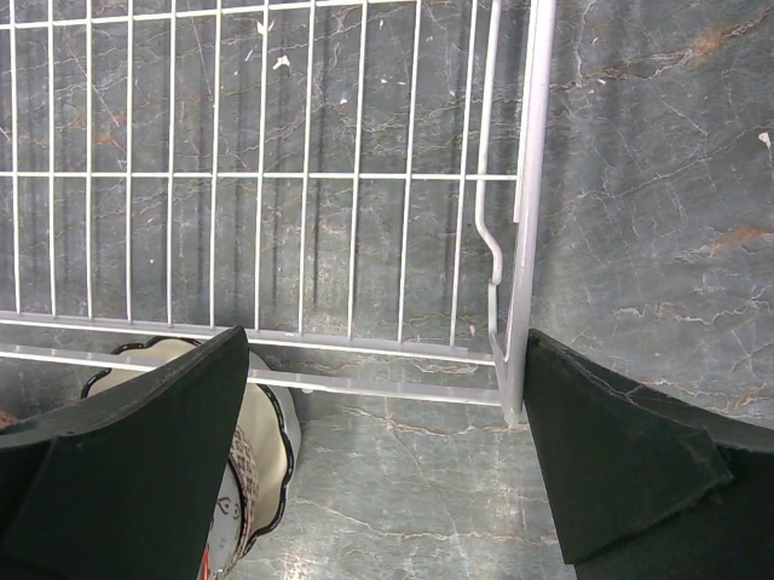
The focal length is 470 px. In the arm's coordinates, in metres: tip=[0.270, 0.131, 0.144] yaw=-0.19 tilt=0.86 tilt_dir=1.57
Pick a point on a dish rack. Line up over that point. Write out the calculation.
Dish rack: at (39, 23)
Where the gripper would land: (431, 309)
Error right in the picture ≈ -0.264 m
Error up in the picture ≈ 0.188 m
Picture right, in the arm's axes = (cos(yaw), sin(yaw)) = (cos(-0.19), sin(-0.19)) = (0.982, -0.189)
Picture up, in the arm's axes = (-sin(yaw), cos(yaw)) = (0.189, 0.982)
Move = error right × picture right + error up × picture up = -0.264 × (0.982, -0.189) + 0.188 × (0.189, 0.982) = (-0.224, 0.235) m
New position = tip + move = (0.270, 0.131) + (-0.224, 0.235) = (0.046, 0.366) m
Length of the move = √((-0.224)² + 0.235²) = 0.325 m
Already lined up (within 0.02 m)? 0.325 ≥ 0.02, so no
